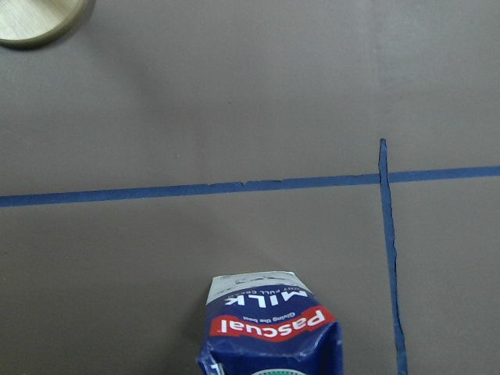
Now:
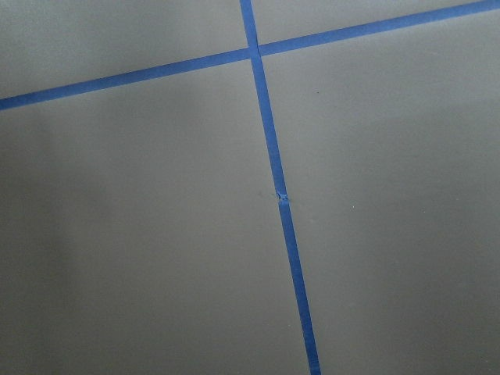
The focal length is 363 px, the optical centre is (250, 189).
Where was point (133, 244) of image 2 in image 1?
out of view
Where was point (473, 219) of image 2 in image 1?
out of view
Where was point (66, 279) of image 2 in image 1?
out of view
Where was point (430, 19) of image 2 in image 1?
[131, 197]
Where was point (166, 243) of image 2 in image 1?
out of view
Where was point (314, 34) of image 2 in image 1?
[19, 195]
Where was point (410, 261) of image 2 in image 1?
out of view
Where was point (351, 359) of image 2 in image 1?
out of view
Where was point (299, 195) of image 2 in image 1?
out of view
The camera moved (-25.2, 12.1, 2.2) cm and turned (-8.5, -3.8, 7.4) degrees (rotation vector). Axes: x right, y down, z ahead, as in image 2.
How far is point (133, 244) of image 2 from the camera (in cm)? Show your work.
Same point in image 1: out of view, so can't triangulate
Depth: about 34.9 cm
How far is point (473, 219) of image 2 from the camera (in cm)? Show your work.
Same point in image 1: out of view, so can't triangulate
Depth: about 33.5 cm
